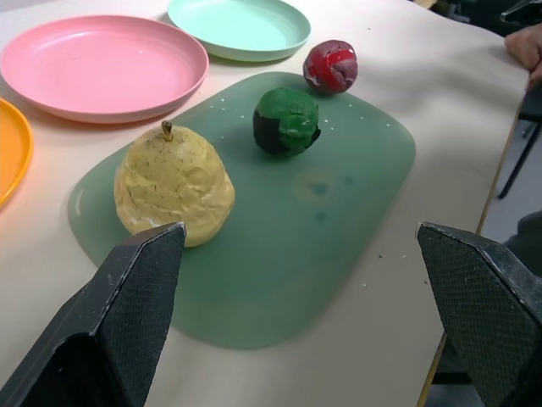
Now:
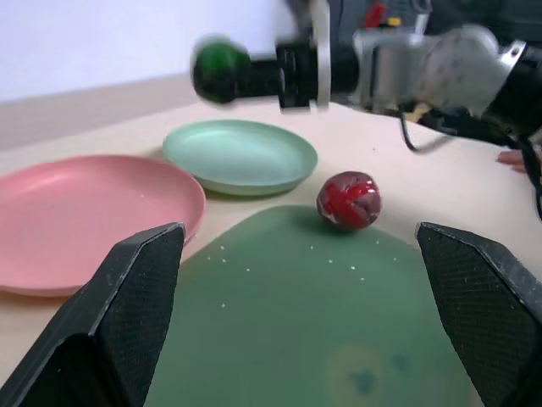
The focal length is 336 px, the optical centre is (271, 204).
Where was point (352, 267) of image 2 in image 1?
[326, 120]
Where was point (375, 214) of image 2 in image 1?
[351, 80]
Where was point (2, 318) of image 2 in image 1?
[63, 137]
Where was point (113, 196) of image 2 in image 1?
[128, 54]
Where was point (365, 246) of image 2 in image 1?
[340, 106]
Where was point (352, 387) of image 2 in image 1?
[311, 191]
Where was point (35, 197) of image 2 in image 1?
[62, 51]
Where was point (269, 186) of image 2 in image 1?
[264, 52]
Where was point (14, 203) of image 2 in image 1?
[46, 55]
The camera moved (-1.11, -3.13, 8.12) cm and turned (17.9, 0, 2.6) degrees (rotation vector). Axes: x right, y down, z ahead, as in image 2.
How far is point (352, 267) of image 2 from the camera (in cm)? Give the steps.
Match in image 1: (326, 120)
Lens distortion: small
Corrected for the turn = (326, 120) rotated by (-17.9, 0, -2.6) degrees = (323, 224)
Shift in y = 224 - 267 = -43 px
Pixels from centre = 224 - 204 = 20 px
Depth = (focal length · move down - pixels from centre · move ahead) / shift = (336 · (-3.13) - 20 · 8.12) / (-43) = (-1051.68 - 162.4) / (-43) = -1214.08 / (-43) = 28.2 cm
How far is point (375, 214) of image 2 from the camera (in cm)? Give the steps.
Match in image 1: (351, 80)
Lens distortion: small
Corrected for the turn = (351, 80) rotated by (-17.9, 0, -2.6) degrees = (343, 187)
Shift in x = 343 - 375 = -32 px
Pixels from centre = 343 - 271 = 72 px
Depth = (focal length · move right - pixels from centre · move ahead) / shift = (336 · (-1.11) - 72 · 8.12) / (-32) = (-372.96 - 584.64) / (-32) = -957.6 / (-32) = 29.9 cm
